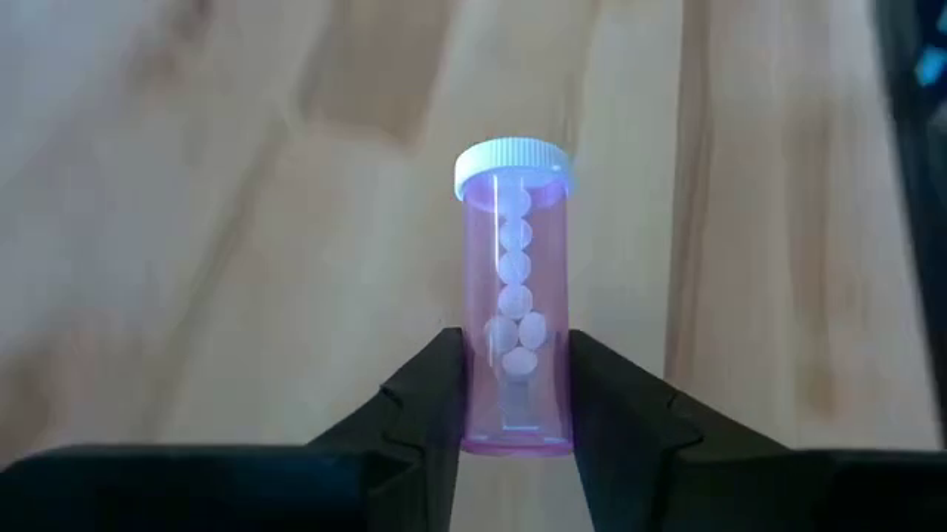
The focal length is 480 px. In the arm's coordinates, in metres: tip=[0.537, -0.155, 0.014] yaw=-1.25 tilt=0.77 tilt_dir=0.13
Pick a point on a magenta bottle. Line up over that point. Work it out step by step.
Magenta bottle: pixel (517, 302)
Where the gripper would land: (520, 353)
Offset right in the image ≈ -0.005 m
Offset up in the image ≈ 0.006 m
Image right, in the arm's axes = (cos(yaw), sin(yaw)) = (cos(-1.25), sin(-1.25)) = (0.315, -0.949)
Image up, in the arm's axes = (-sin(yaw), cos(yaw)) = (0.949, 0.315)
Move = offset right · image right + offset up · image up = -0.005 · (0.315, -0.949) + 0.006 · (0.949, 0.315) = (0.004, 0.007) m
Goal = tip + move = (0.537, -0.155) + (0.004, 0.007) = (0.541, -0.148) m
Length of the move = √(0.004² + 0.007²) = 0.008 m
Lined up before moving (within 0.02 m)? 0.008 < 0.02, so yes
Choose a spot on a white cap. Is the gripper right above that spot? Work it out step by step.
White cap: pixel (514, 160)
Where the gripper would land: (520, 353)
Offset right in the image ≈ -0.007 m
Offset up in the image ≈ 0.033 m
Image right, in the arm's axes = (cos(yaw), sin(yaw)) = (cos(-1.25), sin(-1.25)) = (0.315, -0.949)
Image up, in the arm's axes = (-sin(yaw), cos(yaw)) = (0.949, 0.315)
Move = offset right · image right + offset up · image up = -0.007 · (0.315, -0.949) + 0.033 · (0.949, 0.315) = (0.029, 0.017) m
Goal = tip + move = (0.537, -0.155) + (0.029, 0.017) = (0.566, -0.138) m
Length of the move = √(0.029² + 0.017²) = 0.034 m
Lined up (within 0.02 m)? 0.034 ≥ 0.02, so no
